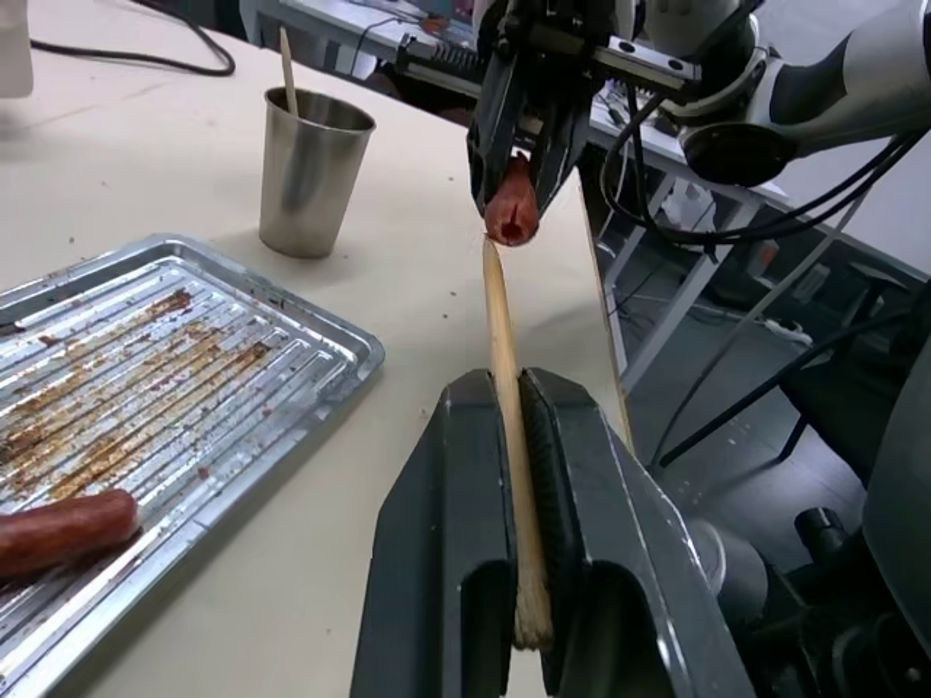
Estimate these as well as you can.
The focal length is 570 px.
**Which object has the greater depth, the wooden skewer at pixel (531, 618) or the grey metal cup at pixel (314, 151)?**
grey metal cup

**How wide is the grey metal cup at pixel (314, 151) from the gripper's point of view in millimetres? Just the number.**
54

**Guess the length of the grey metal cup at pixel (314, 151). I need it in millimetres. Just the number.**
101

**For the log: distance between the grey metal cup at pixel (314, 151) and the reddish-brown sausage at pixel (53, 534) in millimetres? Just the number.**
235

